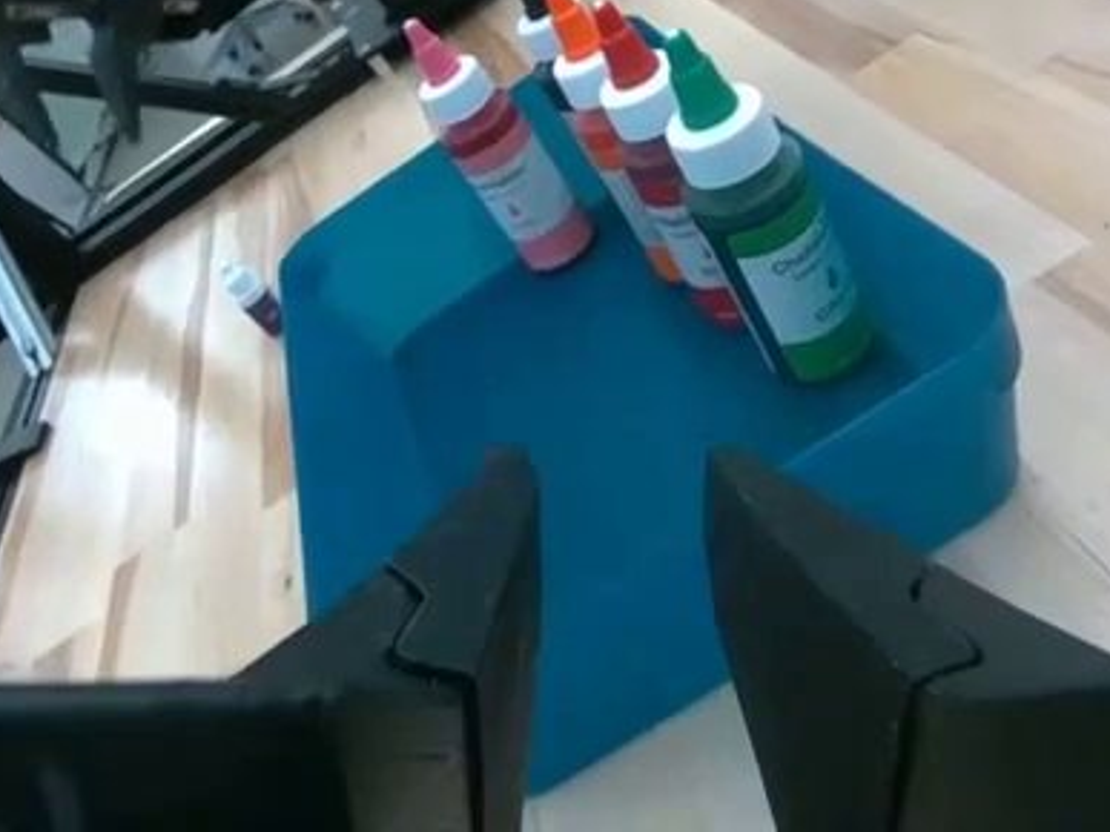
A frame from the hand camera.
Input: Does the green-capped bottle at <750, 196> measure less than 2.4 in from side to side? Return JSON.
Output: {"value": true}
